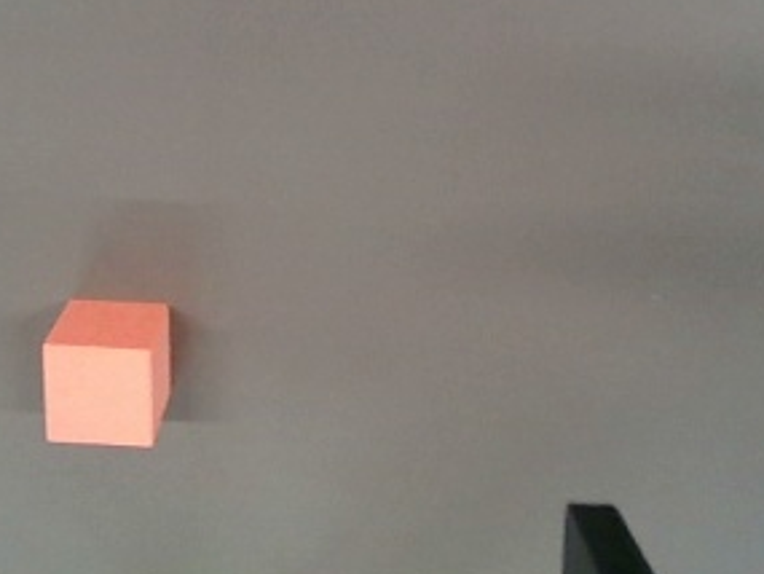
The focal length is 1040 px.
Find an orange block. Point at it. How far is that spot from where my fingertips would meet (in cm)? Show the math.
Where the fingertips would meet: at (268, 521), depth ≈ 16.4 cm
Orange block: at (108, 371), depth ≈ 58.1 cm
Forward = object depth - fingertip depth = 58.1 - 16.4 = 41.7 cm
Right of the fingertips ≈ -11.7 cm
Down from the fingertips ≈ 6.8 cm
Distance = √(forward² + right² + down²) = √(41.7² + (-11.7)² + 6.8²) = 43.8 cm
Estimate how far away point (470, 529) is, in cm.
67.9
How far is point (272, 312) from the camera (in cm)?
63.1
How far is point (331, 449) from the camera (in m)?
0.660
